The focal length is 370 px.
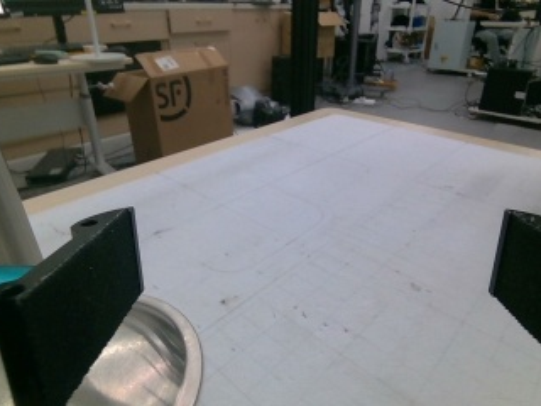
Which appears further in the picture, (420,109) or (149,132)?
(420,109)

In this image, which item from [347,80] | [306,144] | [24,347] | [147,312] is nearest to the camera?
[24,347]

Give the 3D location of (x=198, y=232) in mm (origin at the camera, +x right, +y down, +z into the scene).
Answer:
(-68, 28, 352)

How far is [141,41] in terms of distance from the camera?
8.184 feet

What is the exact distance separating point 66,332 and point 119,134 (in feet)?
9.18

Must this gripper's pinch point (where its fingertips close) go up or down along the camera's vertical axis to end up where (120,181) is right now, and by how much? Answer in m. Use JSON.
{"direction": "up", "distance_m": 0.033}

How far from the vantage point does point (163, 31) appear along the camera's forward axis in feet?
8.49

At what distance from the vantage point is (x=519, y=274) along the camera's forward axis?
8.0 cm

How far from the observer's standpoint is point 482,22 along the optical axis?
15.251 feet

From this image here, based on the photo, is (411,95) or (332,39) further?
(411,95)

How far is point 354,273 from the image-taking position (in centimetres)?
29.5

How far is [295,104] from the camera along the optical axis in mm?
1579

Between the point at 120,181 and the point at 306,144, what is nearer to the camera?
the point at 120,181

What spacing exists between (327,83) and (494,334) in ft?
11.64

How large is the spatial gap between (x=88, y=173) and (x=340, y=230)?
1964 millimetres

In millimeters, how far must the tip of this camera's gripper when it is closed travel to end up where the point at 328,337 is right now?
149

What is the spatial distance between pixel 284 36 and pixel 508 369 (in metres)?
3.55

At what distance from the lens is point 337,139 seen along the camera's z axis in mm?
615

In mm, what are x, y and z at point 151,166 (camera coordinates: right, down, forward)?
(-171, -52, 529)

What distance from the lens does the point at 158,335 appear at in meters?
0.23

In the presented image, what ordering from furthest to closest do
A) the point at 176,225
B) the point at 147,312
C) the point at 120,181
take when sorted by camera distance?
the point at 120,181 → the point at 176,225 → the point at 147,312

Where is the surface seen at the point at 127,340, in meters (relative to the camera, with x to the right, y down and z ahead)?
(-0.088, 0.085, 0.227)

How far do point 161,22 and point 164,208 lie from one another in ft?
8.48

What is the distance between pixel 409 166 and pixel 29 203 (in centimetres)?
47.5

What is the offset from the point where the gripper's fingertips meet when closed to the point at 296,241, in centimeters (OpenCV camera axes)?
(1.1, 2.9, 22.6)

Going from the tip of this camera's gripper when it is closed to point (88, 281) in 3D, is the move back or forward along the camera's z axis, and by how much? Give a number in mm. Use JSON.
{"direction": "back", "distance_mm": 41}

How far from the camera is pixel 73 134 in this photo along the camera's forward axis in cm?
229.0
